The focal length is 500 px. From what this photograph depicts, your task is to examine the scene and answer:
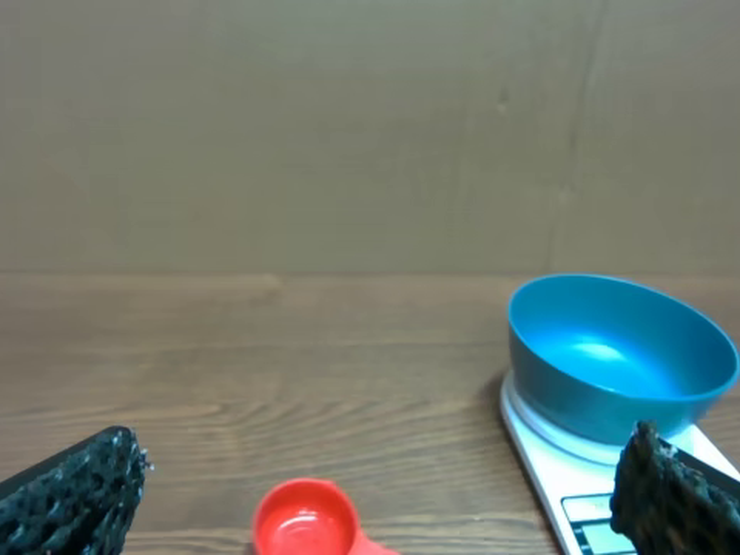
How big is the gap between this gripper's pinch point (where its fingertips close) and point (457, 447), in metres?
0.332

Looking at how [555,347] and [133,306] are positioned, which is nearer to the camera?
[555,347]

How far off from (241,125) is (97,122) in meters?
0.158

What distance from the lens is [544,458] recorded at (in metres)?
0.365

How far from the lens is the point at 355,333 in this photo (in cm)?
54.4

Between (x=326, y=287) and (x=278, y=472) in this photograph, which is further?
(x=326, y=287)

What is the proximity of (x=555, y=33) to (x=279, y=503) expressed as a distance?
554 mm

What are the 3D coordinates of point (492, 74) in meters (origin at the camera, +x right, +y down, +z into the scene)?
(0.142, -0.235, 0.575)

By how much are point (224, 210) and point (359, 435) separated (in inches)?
13.57

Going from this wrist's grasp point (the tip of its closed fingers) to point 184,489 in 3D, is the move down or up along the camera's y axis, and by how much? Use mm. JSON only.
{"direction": "down", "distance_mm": 118}

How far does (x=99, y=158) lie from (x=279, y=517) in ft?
1.539

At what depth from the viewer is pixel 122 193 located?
60.7cm

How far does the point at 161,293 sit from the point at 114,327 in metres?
0.077

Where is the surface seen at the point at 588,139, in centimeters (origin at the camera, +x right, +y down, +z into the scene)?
(27.3, -17.3, 61.5)

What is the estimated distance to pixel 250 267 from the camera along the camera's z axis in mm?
658

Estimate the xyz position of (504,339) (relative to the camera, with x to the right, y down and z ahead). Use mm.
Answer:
(147, 68, 541)

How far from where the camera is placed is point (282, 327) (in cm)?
54.8

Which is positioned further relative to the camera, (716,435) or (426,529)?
(716,435)

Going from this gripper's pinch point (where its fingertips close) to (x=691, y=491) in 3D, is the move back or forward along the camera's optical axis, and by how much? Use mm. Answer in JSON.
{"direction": "back", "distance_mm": 23}

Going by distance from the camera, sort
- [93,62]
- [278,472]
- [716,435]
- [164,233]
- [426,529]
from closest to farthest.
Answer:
[426,529], [278,472], [716,435], [93,62], [164,233]

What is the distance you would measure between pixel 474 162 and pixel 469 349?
0.783ft

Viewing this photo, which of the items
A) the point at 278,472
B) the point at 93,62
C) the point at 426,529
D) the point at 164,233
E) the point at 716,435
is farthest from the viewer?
the point at 164,233

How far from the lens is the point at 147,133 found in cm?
57.8

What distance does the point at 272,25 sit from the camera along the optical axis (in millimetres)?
538

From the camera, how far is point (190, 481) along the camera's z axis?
1.203 ft

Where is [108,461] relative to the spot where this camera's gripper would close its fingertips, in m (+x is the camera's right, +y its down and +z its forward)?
(-0.047, -0.002, -0.009)

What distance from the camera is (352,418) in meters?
0.429
